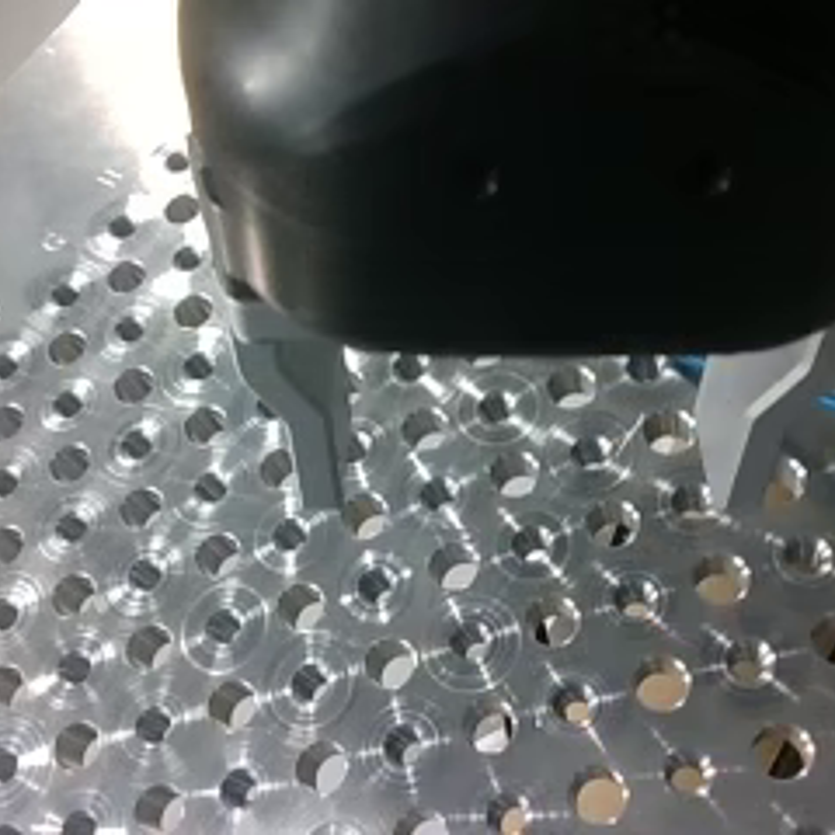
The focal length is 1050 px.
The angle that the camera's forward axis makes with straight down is 31 deg.
